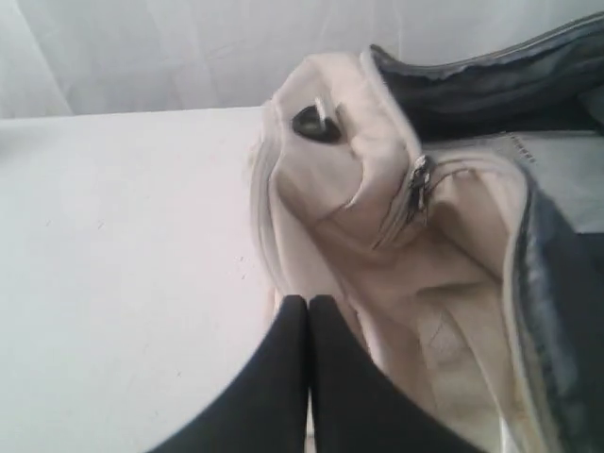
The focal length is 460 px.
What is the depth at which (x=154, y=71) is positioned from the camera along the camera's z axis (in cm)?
77.3

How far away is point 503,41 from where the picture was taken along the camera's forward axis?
72.0 centimetres

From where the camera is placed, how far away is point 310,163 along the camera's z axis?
0.813 feet

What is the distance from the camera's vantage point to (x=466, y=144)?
414 millimetres

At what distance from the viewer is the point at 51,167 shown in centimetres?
61.7

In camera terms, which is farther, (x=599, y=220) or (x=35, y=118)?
(x=35, y=118)

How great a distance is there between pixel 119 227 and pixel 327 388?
1.519 feet

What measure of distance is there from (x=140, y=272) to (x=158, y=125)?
0.318 m

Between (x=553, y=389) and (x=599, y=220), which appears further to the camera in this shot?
(x=599, y=220)

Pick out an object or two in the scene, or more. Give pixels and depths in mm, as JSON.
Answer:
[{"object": "duffel bag", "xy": [378, 236], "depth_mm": 257}]

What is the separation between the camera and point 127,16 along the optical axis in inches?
28.41

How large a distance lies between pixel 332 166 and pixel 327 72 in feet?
0.408

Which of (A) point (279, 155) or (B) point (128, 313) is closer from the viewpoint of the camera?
(A) point (279, 155)

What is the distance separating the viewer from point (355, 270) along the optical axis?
0.882 feet

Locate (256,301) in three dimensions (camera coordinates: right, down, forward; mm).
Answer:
(-38, 82, 394)

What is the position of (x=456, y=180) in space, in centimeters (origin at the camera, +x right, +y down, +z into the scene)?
(8.1, -1.3, 24.4)

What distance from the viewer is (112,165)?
1.989ft

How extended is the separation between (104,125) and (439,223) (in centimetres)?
59.8
